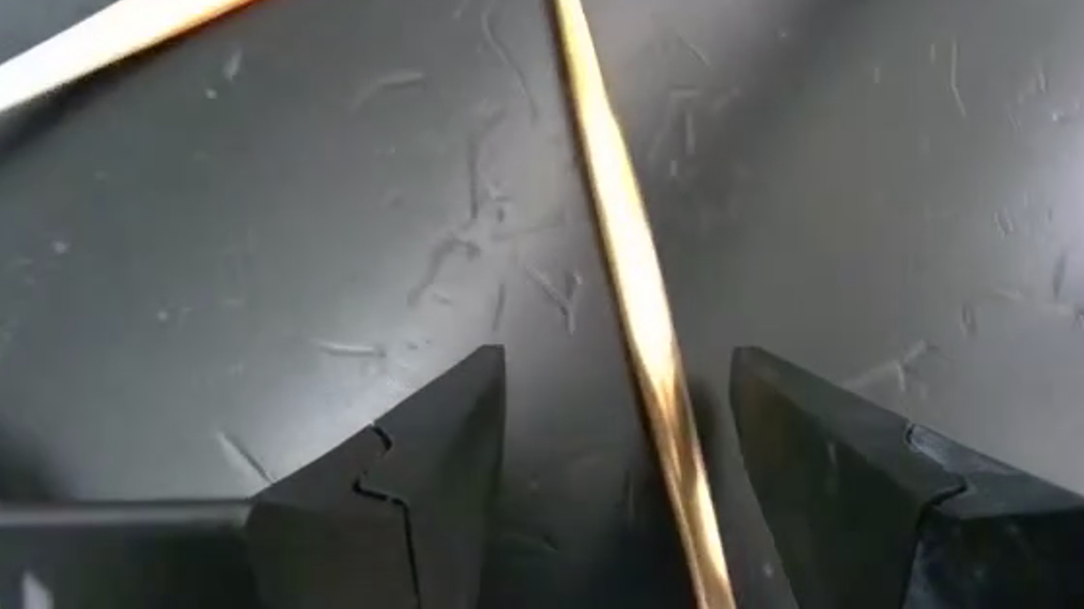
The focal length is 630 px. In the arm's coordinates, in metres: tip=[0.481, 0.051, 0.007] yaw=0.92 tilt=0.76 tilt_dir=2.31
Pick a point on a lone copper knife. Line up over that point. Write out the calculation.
Lone copper knife: pixel (626, 261)
Where the gripper would land: (614, 382)
Gap right in the picture ≈ 0.002 m
Gap up in the picture ≈ 0.023 m
Picture right, in the arm's axes = (cos(yaw), sin(yaw)) = (cos(0.92), sin(0.92)) = (0.606, 0.796)
Picture up, in the arm's axes = (-sin(yaw), cos(yaw)) = (-0.796, 0.606)
Move = gap right × picture right + gap up × picture up = 0.002 × (0.606, 0.796) + 0.023 × (-0.796, 0.606) = (-0.017, 0.016) m
New position = tip + move = (0.481, 0.051) + (-0.017, 0.016) = (0.464, 0.067) m
Distance to move = √((-0.017)² + 0.016²) = 0.023 m
Lined up before the move (within 0.02 m)? 0.023 ≥ 0.02, so no
